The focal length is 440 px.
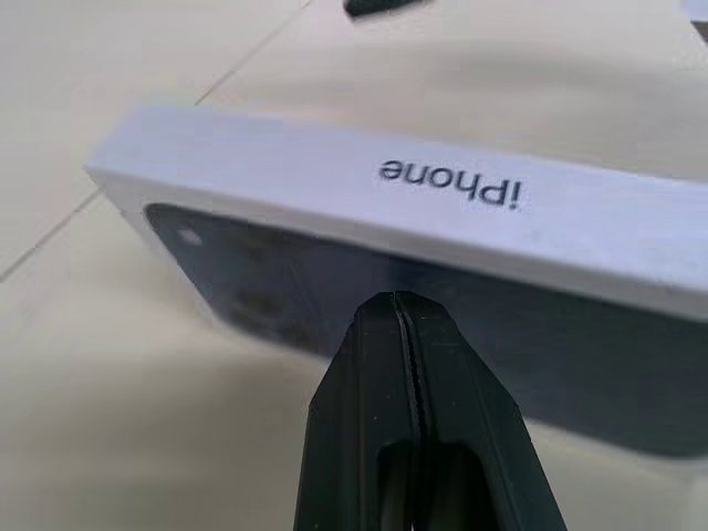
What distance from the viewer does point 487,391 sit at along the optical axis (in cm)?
6.5

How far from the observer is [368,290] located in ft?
0.342

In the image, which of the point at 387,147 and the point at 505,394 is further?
the point at 387,147

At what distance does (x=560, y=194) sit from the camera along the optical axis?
8.0cm

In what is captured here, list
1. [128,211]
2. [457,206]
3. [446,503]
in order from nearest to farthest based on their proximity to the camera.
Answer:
[446,503]
[457,206]
[128,211]

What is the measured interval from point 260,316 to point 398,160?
0.072 meters

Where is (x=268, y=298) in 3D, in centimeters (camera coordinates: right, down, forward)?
(-2.5, 0.9, 12.6)

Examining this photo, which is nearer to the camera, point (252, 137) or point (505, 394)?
point (505, 394)

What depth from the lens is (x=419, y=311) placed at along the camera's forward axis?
7.6cm

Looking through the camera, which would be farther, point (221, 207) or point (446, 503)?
point (221, 207)

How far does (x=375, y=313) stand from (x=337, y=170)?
0.033 metres

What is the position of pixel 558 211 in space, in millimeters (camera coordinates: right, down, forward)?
(37, -10, 78)

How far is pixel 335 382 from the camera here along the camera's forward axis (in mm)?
70

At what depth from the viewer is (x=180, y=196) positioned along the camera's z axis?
0.101m

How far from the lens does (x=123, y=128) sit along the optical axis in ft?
0.351

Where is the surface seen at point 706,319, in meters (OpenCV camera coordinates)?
(0.060, 0.009, 0.073)

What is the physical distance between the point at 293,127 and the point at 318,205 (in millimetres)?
23

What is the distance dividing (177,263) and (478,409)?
100mm

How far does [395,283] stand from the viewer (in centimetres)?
9.8

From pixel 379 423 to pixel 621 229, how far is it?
54 mm

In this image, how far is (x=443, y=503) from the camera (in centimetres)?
6.0

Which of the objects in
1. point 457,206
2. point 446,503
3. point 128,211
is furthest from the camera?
point 128,211

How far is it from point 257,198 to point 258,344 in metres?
0.073
